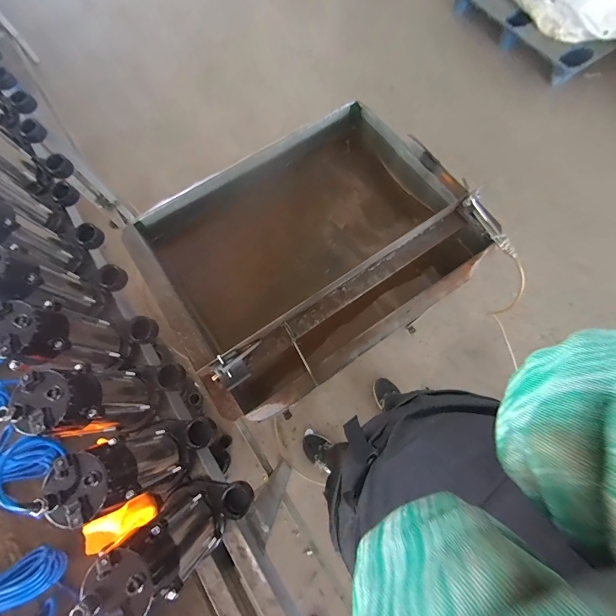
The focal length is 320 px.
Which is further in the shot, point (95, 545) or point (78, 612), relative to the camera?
point (95, 545)

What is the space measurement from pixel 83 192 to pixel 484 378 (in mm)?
1927

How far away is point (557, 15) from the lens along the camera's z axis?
169.7 cm

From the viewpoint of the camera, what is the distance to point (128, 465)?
43.5 cm

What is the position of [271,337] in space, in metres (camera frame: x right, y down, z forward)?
(-0.079, 0.062, 0.678)

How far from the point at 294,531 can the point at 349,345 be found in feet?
3.19

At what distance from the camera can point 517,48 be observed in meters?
1.82

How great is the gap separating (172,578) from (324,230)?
0.84m

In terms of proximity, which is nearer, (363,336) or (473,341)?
(363,336)

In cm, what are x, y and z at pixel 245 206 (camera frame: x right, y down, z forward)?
(-17.5, -28.4, 88.6)

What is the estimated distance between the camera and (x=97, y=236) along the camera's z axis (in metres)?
0.73

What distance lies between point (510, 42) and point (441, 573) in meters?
2.63

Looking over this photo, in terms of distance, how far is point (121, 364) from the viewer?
63.7 cm

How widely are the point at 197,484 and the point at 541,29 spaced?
267.6cm

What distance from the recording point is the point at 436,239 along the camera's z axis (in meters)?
0.76

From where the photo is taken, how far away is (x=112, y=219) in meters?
1.54

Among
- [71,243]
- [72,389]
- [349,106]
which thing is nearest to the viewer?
[72,389]

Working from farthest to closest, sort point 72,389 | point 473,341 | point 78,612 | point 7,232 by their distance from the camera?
point 473,341, point 7,232, point 72,389, point 78,612

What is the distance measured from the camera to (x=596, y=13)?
162.7 cm

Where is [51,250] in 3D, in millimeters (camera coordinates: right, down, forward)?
(-533, -120, 660)

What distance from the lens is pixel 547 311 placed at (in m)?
1.39

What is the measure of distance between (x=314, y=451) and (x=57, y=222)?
1.14 meters
